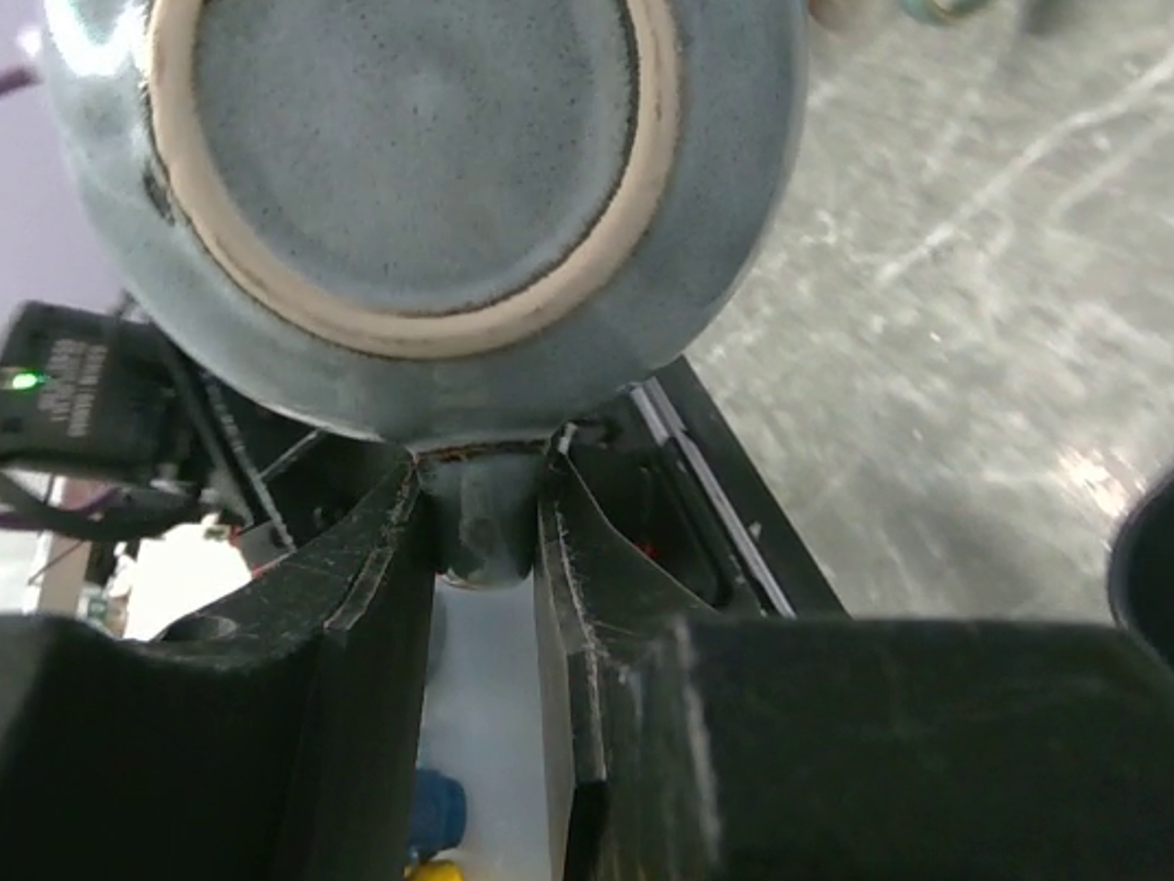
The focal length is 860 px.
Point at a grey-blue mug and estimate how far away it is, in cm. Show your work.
Position in the image: (427, 125)
Opposite edges: (88, 214), (770, 214)
Apparent size = 770 − 88 = 682 px
Actual size ≈ 8.9 cm
Distance from the camera = focal length × actual size / apparent size = 860 × 8.9 / 682 = 11.2 cm
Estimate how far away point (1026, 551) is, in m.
0.32
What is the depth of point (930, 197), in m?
0.40
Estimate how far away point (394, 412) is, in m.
0.12
